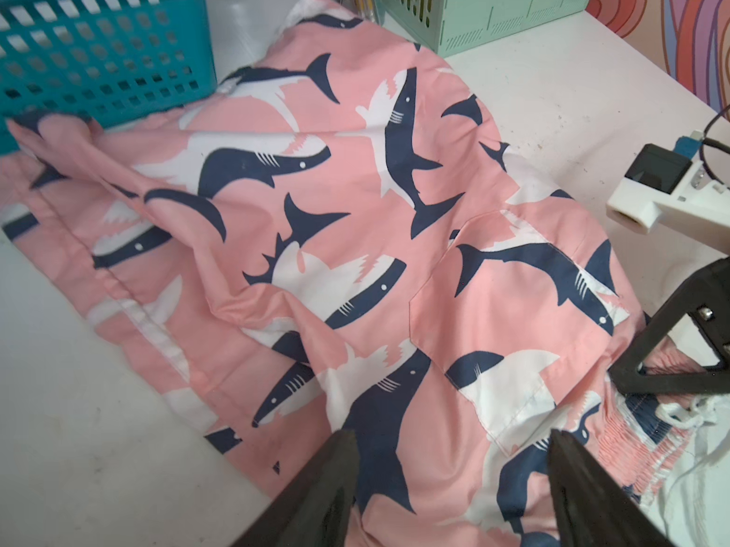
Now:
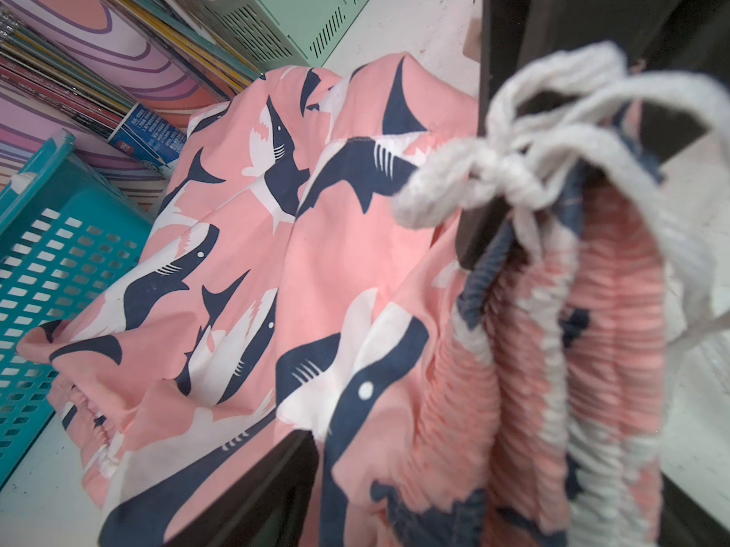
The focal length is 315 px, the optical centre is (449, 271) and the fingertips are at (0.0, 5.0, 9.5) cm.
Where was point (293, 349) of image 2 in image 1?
[473, 352]
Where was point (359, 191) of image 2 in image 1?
[559, 291]
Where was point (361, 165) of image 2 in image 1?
[564, 275]
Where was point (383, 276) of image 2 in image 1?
[565, 353]
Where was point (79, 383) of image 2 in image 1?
[195, 247]
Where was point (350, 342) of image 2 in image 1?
[513, 368]
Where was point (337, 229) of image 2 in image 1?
[529, 298]
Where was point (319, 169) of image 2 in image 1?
[509, 233]
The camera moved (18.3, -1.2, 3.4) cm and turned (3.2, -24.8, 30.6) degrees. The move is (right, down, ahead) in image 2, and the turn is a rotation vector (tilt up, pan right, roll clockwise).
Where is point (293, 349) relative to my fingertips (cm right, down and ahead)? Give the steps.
Same point in image 1: (473, 352)
Lens distortion: small
Corrected for the turn = (473, 352) rotated by (-3.2, 24.8, -30.6) degrees = (673, 317)
Disparity in x = 673 - 293 = 380 px
Pixels from centre = 673 - 449 = 224 px
Depth = (focal length * move right - pixels from centre * move ahead) / disparity = (315 * 18.3 - 224 * 3.4) / 380 = (5764.5 - 761.6) / 380 = 5002.9 / 380 = 13.2 cm
Right of the camera ~ -6.6 cm
Down from the camera ~ 3.1 cm
Offset = (right, down, depth) - fingertips = (-6.6, 3.1, 13.2) - (0.0, 5.0, 9.5) = (-6.6, -1.9, 3.7) cm
Would the fingertips close on that exact spot? no
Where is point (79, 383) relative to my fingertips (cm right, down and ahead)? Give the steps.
Same point in image 1: (195, 247)
Lens distortion: small
Corrected for the turn = (195, 247) rotated by (-3.2, 24.8, -30.6) degrees = (386, 343)
Disparity in x = 386 - 79 = 307 px
Pixels from centre = 386 - 449 = -63 px
Depth = (focal length * move right - pixels from centre * move ahead) / disparity = (315 * 18.3 - (-63) * 3.4) / 307 = (5764.5 - (-214.2)) / 307 = 5978.7 / 307 = 19.5 cm
Right of the camera ~ -23.0 cm
Down from the camera ~ 6.5 cm
Offset = (right, down, depth) - fingertips = (-23.0, 6.5, 19.5) - (0.0, 5.0, 9.5) = (-23.0, 1.5, 10.0) cm
Would the fingertips close on that exact spot? no
